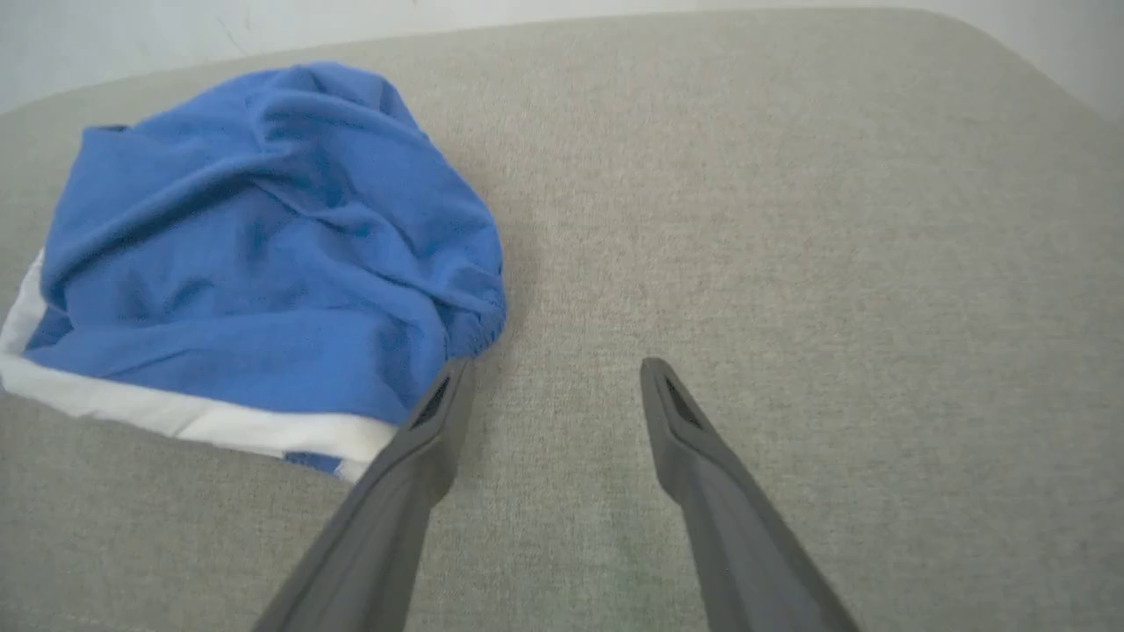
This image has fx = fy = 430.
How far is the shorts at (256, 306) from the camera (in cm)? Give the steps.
Real span ≈ 13.3 cm
Edge pixels: (223, 447), (314, 63)
Apparent span = √((314 − 223)² + (447 − 63)²) = 395 px
Depth = focal length × real span / apparent span = 430 × 13.3 / 395 = 14.5 cm
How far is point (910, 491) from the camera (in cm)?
13.7
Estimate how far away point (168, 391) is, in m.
0.125
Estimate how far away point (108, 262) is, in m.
0.134
